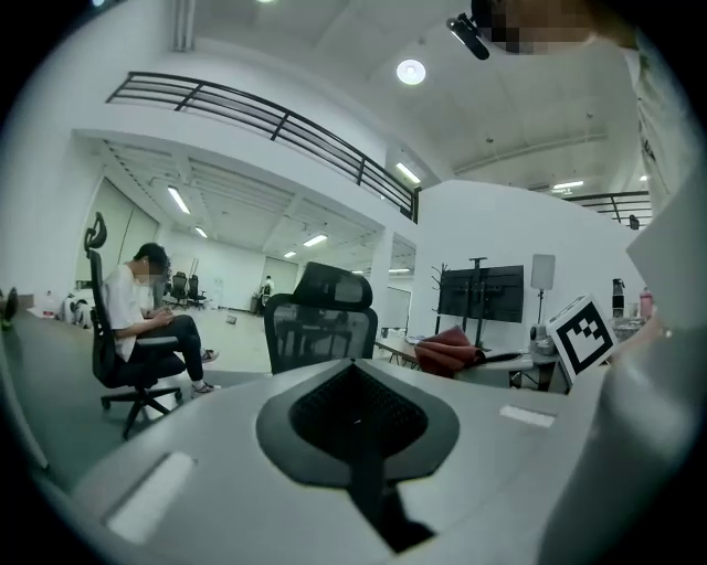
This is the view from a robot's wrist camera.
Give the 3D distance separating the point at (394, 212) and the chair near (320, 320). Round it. 2.7 metres.
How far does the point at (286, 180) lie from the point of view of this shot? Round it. 1.8 metres.
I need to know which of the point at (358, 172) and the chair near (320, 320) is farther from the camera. The point at (358, 172).
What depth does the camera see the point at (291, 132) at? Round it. 1.9 metres.
